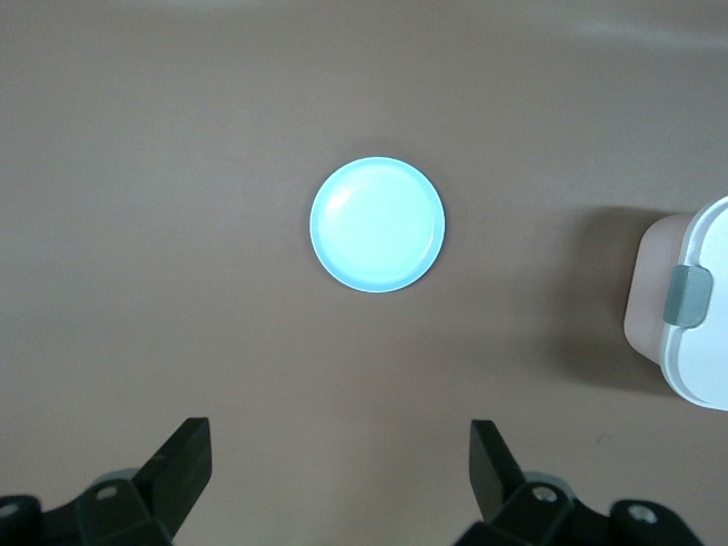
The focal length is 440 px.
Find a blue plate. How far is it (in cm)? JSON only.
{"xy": [379, 224], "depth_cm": 61.8}
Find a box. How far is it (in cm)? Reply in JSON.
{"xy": [696, 319], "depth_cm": 46.5}
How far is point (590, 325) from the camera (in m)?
0.627
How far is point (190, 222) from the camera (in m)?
0.636
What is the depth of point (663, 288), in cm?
50.7
